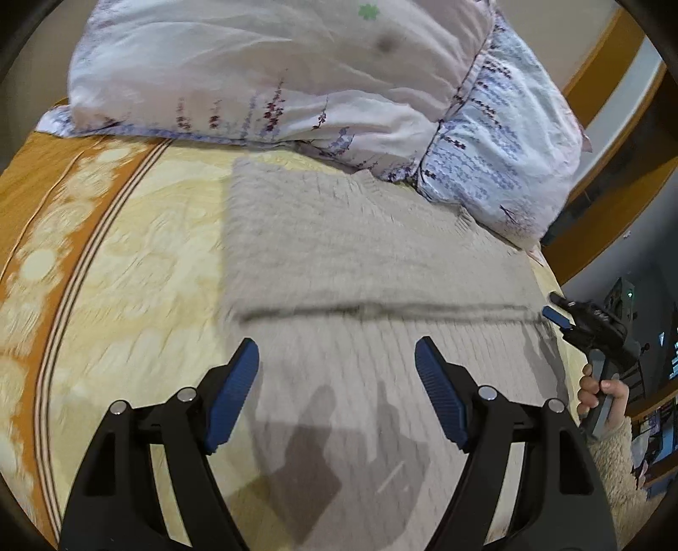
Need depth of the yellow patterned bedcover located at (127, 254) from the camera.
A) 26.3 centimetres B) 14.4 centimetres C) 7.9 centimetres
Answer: B
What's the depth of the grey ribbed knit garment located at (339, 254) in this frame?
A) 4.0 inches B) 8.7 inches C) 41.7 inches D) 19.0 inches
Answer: B
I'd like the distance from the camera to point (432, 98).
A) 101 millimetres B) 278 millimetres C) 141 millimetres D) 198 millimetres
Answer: B
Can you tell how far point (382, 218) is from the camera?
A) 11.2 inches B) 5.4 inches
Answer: A
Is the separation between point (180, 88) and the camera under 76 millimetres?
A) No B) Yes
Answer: A
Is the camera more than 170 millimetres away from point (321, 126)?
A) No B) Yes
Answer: B
